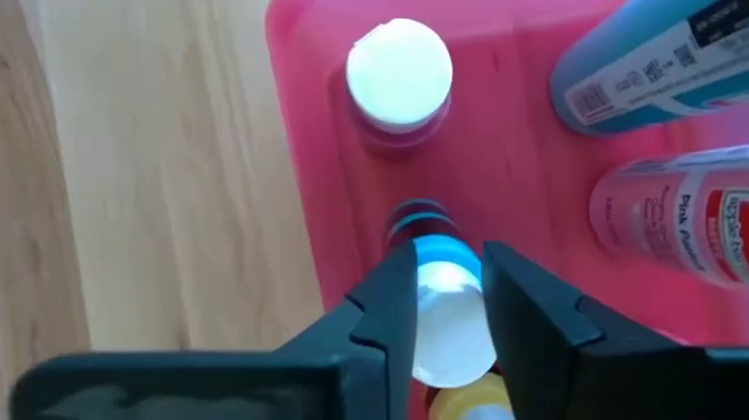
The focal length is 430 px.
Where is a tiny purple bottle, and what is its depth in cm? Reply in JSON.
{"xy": [399, 77], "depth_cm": 10.7}
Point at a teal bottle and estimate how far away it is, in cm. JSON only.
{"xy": [699, 52], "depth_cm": 11.1}
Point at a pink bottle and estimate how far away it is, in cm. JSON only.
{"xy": [724, 230], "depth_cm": 12.4}
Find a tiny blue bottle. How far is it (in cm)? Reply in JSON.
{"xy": [439, 315], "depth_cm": 10.2}
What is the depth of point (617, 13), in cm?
15.1
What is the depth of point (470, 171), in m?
0.21
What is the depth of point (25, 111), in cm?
19.7
